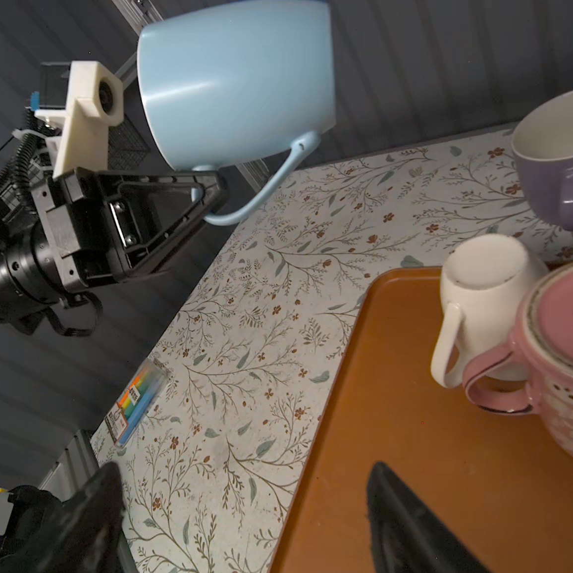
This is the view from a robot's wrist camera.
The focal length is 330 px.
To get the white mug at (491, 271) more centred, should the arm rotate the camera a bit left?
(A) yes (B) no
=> (B)
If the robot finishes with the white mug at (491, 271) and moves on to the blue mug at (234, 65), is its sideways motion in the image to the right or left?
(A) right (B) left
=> (B)
